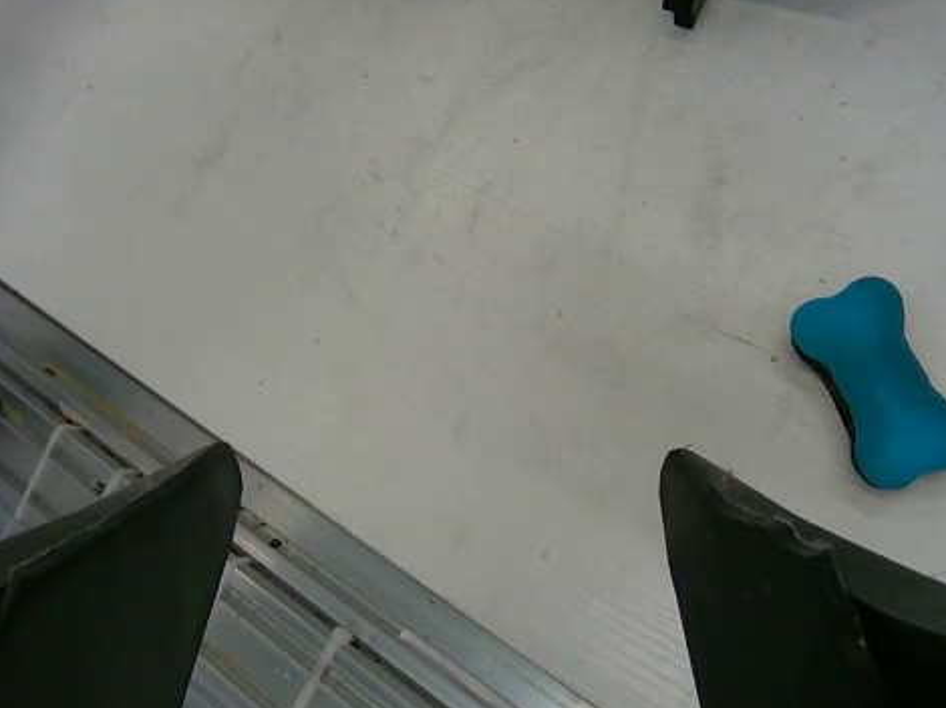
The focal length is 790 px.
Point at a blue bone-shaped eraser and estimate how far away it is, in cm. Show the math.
Location: (908, 431)
Edge pixels: (838, 294), (928, 471)
Apparent size = sqrt((928 - 838)^2 + (471 - 294)^2) = 199 px
True size: about 6.8 cm
Depth = focal length * true size / apparent size = 790 * 6.8 / 199 = 27.0 cm
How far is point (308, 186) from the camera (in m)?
0.41
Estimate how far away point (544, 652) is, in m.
0.33
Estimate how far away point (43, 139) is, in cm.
50.0
